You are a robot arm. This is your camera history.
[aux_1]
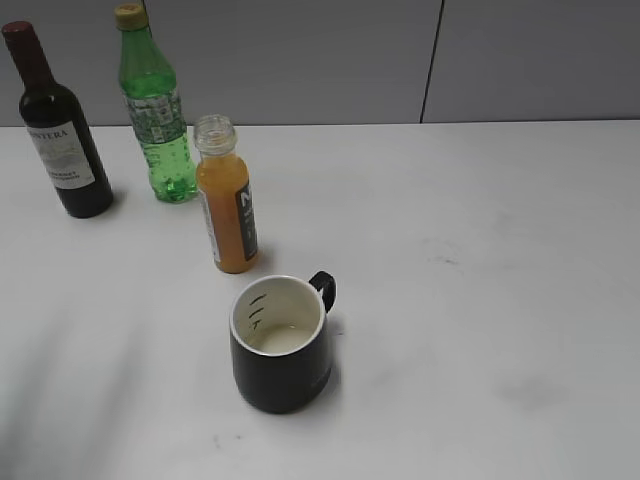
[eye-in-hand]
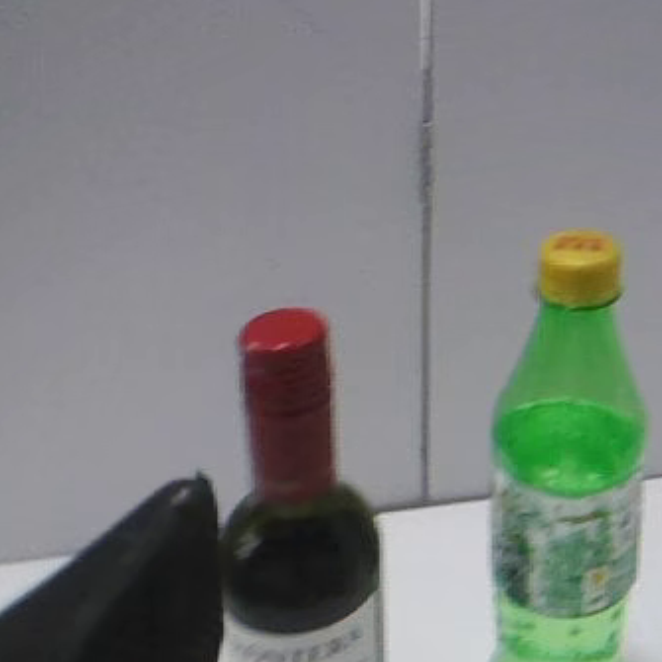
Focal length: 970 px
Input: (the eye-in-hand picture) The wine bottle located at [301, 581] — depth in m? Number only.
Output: 0.314
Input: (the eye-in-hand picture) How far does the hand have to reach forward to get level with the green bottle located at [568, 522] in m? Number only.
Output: 0.205
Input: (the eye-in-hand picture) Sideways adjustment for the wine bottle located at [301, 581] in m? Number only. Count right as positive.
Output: -0.054
